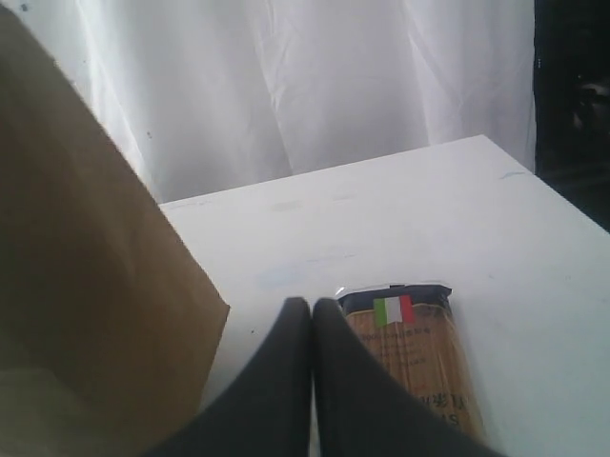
The surface at column 212, row 20 and the surface at column 265, row 189: distance? roughly 270 mm
Estimate the camera's range to the surface at column 265, row 189. roughly 686 mm
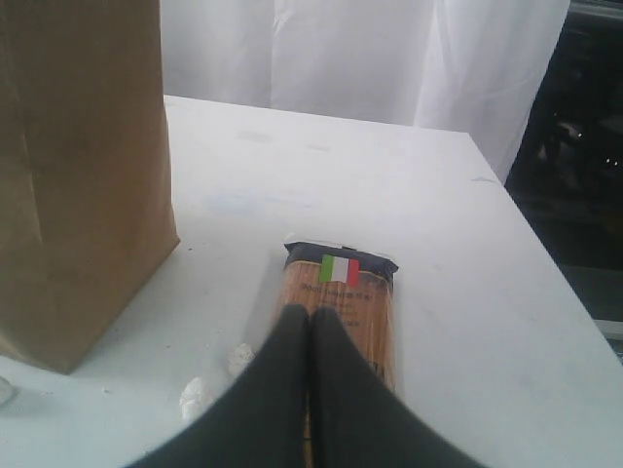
The surface at column 516, row 218 and the surface at column 378, row 313: distance? roughly 261 mm
Estimate the camera's range to the surface at column 582, row 206. roughly 1760 mm
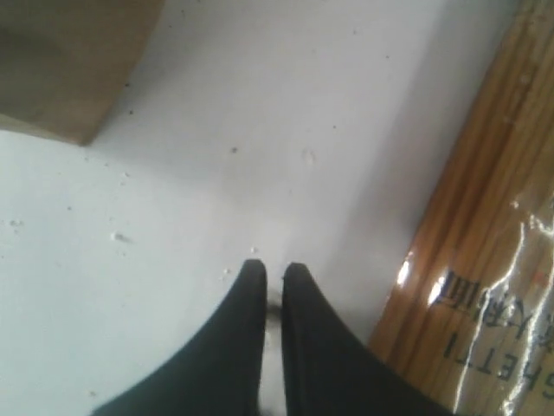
The surface at column 548, row 305 and the surface at column 346, row 195: distance? roughly 65 mm
Estimate the camera's range to the surface at column 427, row 213. roughly 132 mm
